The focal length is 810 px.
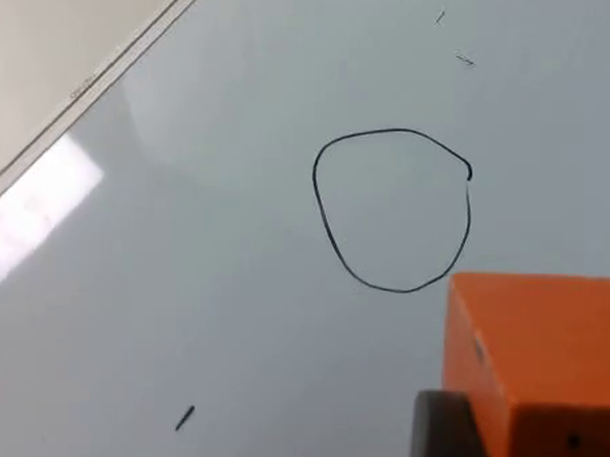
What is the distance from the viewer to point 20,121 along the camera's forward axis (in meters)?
0.51

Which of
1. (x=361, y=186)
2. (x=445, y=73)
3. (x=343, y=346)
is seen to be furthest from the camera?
(x=445, y=73)

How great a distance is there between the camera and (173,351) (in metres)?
0.42

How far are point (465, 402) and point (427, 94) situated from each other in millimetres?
400

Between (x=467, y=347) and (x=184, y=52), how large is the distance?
43.8cm

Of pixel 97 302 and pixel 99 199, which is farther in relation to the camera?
pixel 99 199

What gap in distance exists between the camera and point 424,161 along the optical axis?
468 mm

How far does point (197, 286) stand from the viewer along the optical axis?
0.43 metres

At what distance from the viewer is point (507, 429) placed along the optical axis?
8.9 cm

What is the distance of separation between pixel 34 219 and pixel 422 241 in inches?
8.53

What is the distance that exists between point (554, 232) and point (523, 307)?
1.100 ft

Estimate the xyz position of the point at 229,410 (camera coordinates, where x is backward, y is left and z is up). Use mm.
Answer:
(-398, 36, -89)

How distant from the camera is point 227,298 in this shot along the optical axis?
43.0 cm

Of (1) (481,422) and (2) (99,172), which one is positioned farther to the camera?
(2) (99,172)

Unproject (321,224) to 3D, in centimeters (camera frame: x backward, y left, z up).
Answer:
(-45.0, -0.9, 0.2)

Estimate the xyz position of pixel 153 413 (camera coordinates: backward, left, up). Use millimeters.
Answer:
(-400, 73, -90)

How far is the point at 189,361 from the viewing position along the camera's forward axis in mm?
413

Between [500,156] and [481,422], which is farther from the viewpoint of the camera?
[500,156]

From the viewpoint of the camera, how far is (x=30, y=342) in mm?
423

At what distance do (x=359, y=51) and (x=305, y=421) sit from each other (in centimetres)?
24.0

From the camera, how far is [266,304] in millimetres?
427

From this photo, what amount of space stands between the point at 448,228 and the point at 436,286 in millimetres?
36

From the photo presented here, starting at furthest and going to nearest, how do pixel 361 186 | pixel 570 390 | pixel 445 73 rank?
pixel 445 73 > pixel 361 186 > pixel 570 390
